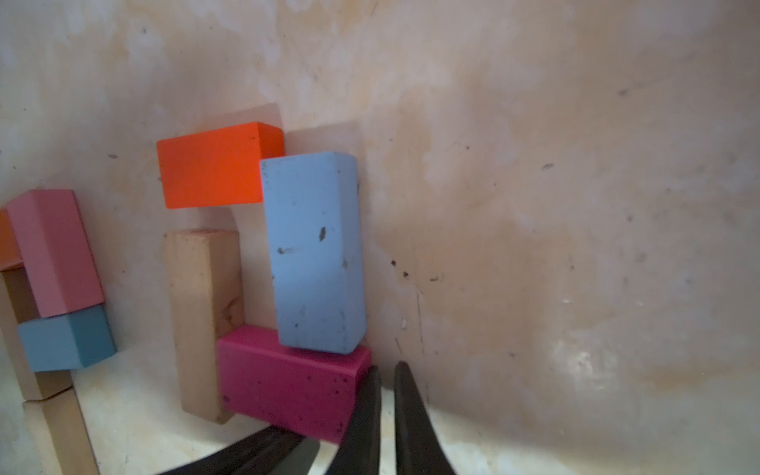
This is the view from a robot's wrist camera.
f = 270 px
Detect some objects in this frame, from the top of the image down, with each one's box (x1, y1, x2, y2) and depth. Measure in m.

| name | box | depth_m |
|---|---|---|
| orange wooden block | [157, 122, 285, 209] | 0.096 |
| light blue wooden block | [260, 152, 367, 354] | 0.084 |
| natural wood block | [165, 230, 243, 423] | 0.103 |
| pink wooden block | [217, 325, 371, 443] | 0.093 |

